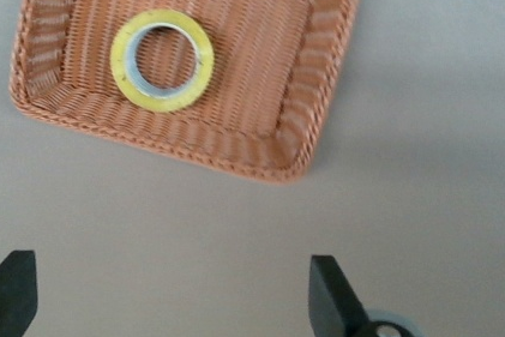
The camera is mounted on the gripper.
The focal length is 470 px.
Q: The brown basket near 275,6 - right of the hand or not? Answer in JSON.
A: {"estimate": true}
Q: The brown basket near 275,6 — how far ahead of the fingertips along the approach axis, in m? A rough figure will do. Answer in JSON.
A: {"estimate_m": 0.39}
